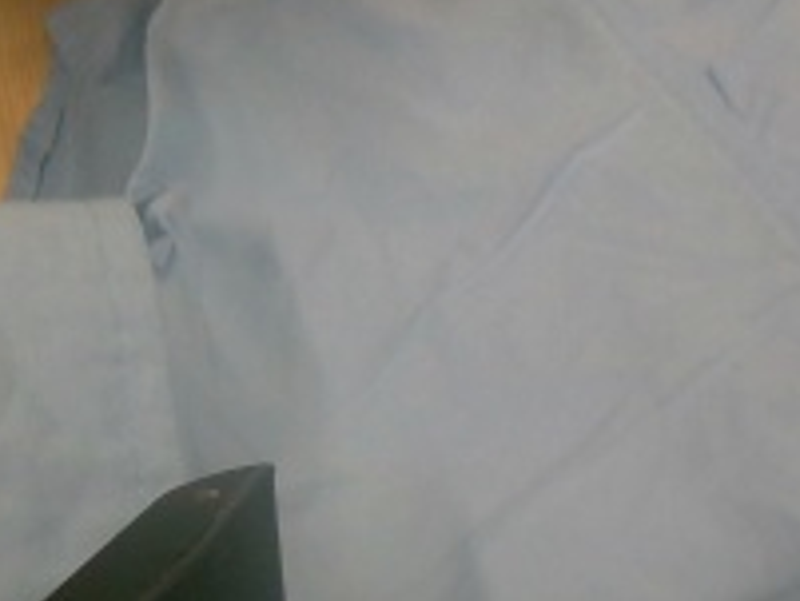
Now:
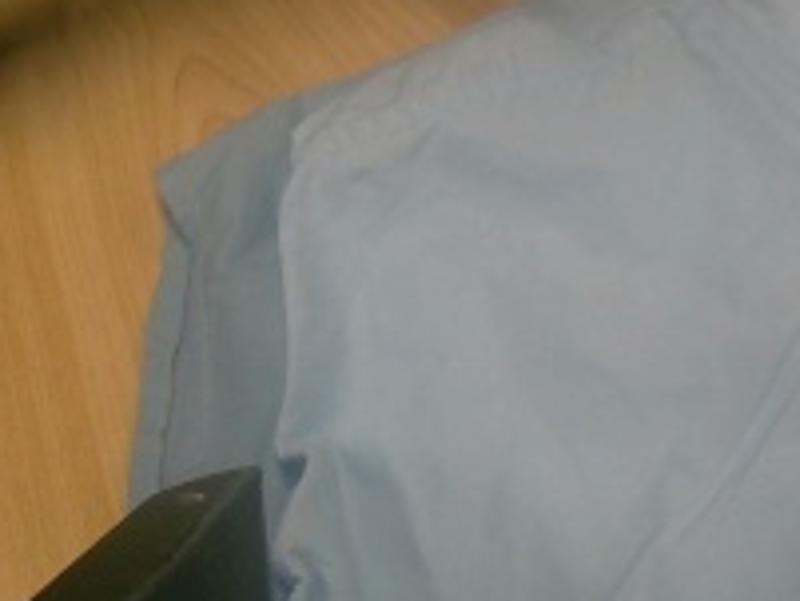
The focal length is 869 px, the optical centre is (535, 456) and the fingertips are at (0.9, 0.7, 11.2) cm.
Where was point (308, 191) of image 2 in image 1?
[177, 16]
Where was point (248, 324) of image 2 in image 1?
[110, 133]
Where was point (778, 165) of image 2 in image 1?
[582, 43]
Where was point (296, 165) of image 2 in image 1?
out of view
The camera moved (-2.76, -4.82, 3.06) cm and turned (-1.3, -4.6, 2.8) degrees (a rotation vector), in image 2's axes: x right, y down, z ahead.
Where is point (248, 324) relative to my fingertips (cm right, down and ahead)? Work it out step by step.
Match in image 1: (110, 133)
Lens distortion: small
Corrected for the turn = (110, 133) rotated by (1.3, 4.6, -2.8) degrees = (175, 141)
Parallax in y = 141 - 324 = -183 px
Pixels from centre = 141 - 456 = -315 px
Depth = (focal length × move down - pixels from centre × move ahead) / parallax = (869 × (-4.82) - (-315) × 3.06) / (-183) = (-4188.58 - (-963.9)) / (-183) = -3224.68 / (-183) = 17.6 cm
Right of the camera = (x - centre x) × depth / focal length = (248 - 535) × 17.6 / 869 = -5.8 cm
Down from the camera = (y - centre y) × depth / focal length = (324 - 456) × 17.6 / 869 = -2.7 cm
From the fingertips = (right, down, depth) - fingertips = (-5.8, -2.7, 17.6) - (0.9, 0.7, 11.2) = (-6.7, -3.4, 6.4) cm
If I closed now, would that point be between the fingertips? no
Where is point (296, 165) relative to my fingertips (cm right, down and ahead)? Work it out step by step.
Match in image 1: out of view, so can't triangulate
Depth ≈ 18.5 cm
Right of the camera = (x - centre x) × depth / focal length = (296 - 535) × 18.5 / 869 = -5.1 cm
Down from the camera = (y - centre y) × depth / focal length = (165 - 456) × 18.5 / 869 = -6.2 cm
From the fingertips = (right, down, depth) - fingertips = (-5.1, -6.2, 18.5) - (0.9, 0.7, 11.2) = (-6.0, -6.9, 7.3) cm
If I closed now, would that point be between the fingertips? no
